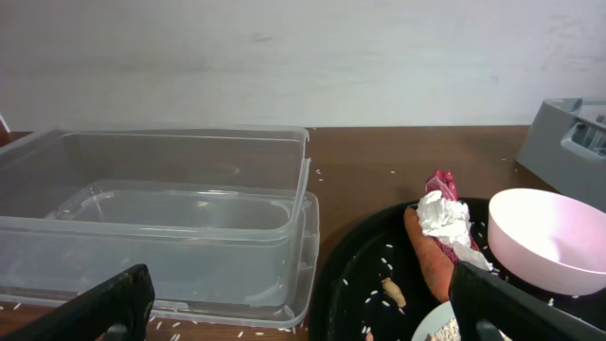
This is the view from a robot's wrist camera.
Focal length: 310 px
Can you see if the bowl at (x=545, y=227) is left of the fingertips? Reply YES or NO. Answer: NO
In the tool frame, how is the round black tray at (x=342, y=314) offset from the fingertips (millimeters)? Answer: 34 millimeters to the right, 155 millimeters down, 113 millimeters forward
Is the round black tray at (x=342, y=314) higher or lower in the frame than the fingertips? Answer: lower
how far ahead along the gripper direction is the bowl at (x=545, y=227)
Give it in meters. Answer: 0.205 meters
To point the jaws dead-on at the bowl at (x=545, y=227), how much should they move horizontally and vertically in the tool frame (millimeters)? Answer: 268 millimeters to the right, 132 millimeters down
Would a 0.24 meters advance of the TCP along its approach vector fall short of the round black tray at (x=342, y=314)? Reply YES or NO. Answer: NO
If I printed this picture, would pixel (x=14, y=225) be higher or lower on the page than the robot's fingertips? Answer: higher
